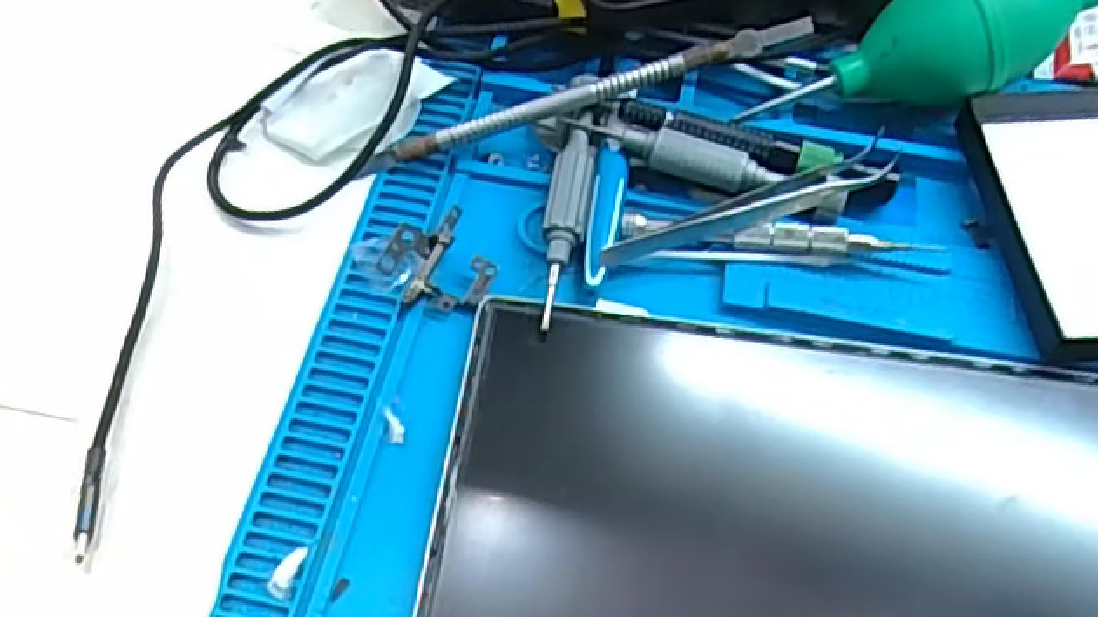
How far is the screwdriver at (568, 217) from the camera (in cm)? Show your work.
Edges: (571, 127), (548, 330)
Real span parallel to the image plane: about 7.4 cm
Span in pixels = sqrt((571 - 548)^2 + (330 - 127)^2) = 204 px
Focal length: about 970 px
Depth = focal length * real span / span in pixels = 970 * 7.4 / 204 = 35.2 cm
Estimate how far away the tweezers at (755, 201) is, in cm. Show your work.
Edges: (600, 259), (882, 136)
Real span parallel to the image plane: about 11.1 cm
Span in pixels = sqrt((882 - 600)^2 + (259 - 136)^2) = 308 px
Depth = focal length * real span / span in pixels = 970 * 11.1 / 308 = 35.0 cm
